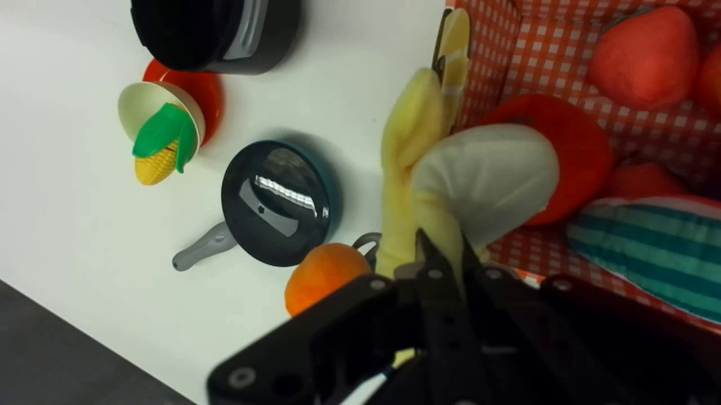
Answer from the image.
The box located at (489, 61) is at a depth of 27.2 cm.
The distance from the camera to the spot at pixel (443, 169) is 15.6 cm.
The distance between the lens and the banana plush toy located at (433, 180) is 15.7 cm.
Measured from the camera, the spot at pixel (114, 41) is 44.0 cm away.
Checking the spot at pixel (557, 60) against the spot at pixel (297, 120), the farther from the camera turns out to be the spot at pixel (297, 120).
